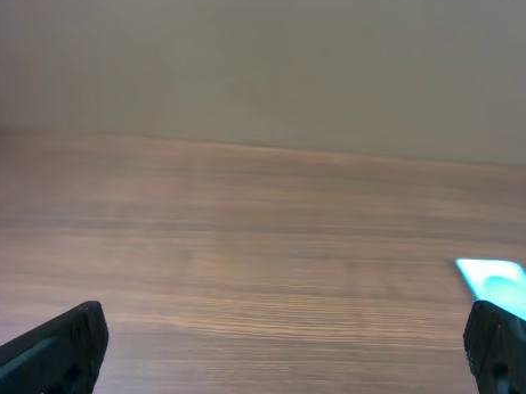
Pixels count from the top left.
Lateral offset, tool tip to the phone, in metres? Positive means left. -0.212
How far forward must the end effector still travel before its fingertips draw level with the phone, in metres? 0.219
